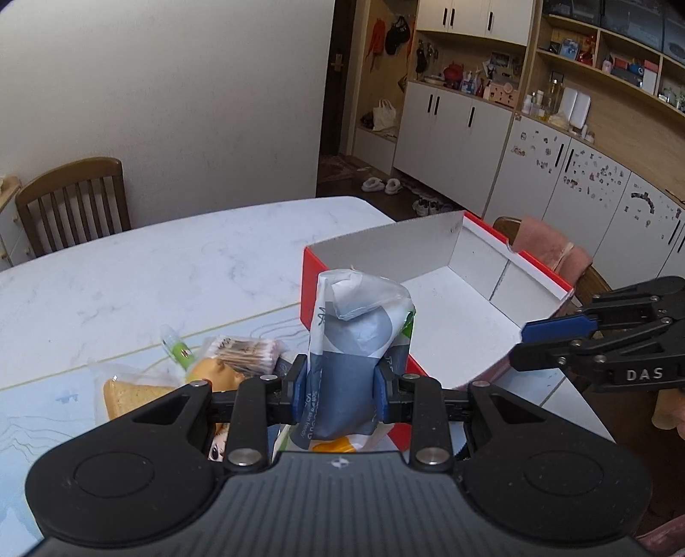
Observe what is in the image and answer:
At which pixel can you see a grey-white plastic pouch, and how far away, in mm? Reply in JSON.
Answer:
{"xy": [349, 364], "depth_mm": 131}

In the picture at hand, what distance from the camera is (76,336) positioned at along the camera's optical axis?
322 millimetres

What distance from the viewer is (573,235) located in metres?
1.494

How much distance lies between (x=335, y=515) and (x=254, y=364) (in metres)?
0.287

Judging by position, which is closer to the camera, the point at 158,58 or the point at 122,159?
the point at 158,58

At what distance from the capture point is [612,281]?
132.4 centimetres

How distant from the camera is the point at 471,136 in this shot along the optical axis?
1.912 metres

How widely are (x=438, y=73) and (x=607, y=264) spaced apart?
1992 mm

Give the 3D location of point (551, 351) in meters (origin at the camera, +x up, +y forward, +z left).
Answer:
(-0.038, 0.156, -0.125)

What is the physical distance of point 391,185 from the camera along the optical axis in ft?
8.643

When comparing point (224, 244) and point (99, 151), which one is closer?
point (224, 244)

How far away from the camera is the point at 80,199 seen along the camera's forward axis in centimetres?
85.2

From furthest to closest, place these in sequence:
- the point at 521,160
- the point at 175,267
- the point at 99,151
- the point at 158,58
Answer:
1. the point at 521,160
2. the point at 99,151
3. the point at 158,58
4. the point at 175,267

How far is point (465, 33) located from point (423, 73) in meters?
0.631

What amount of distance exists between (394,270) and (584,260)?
1.550ft

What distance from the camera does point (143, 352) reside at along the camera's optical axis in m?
0.329

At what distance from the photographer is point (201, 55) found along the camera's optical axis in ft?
2.778

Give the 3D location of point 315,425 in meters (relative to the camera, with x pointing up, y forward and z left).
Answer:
(-0.061, 0.130, 0.010)
